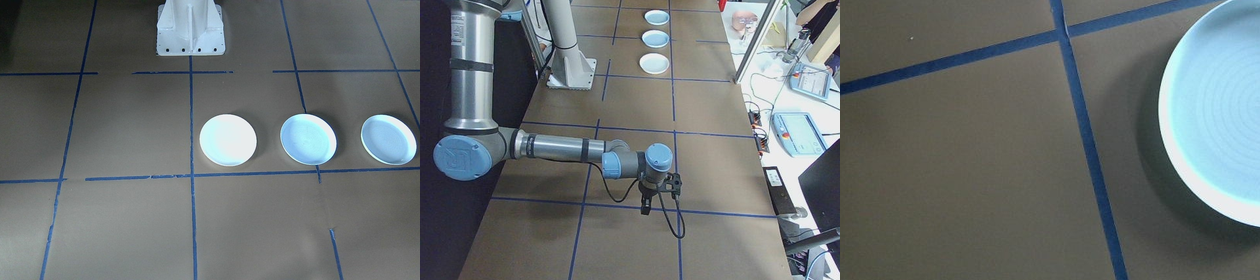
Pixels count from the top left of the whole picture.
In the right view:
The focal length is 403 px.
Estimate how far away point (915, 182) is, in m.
0.35
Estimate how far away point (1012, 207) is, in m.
0.35
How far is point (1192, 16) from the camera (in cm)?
34.3
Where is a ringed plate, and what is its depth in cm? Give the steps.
Location: (1240, 106)
Edges: (1227, 1), (1227, 217)
Apparent size = 217 - 1 = 216 px
Real size ~ 17.4 cm
Depth = focal length * real size / apparent size = 403 * 17.4 / 216 = 32.5 cm
